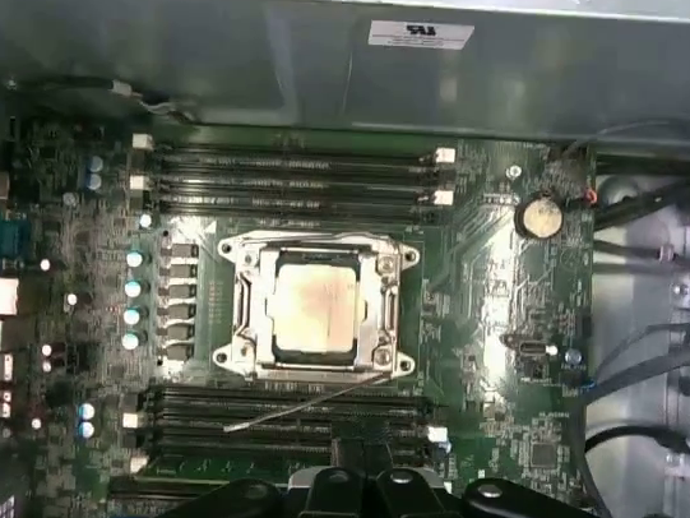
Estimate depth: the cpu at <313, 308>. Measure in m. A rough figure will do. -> 0.26 m
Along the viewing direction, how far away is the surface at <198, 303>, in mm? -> 261 mm
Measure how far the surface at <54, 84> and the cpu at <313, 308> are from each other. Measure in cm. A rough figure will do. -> 15 cm
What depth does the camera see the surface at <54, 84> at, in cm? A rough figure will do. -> 20 cm
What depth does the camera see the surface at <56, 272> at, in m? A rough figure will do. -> 0.26 m
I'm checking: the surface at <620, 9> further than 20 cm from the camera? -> no
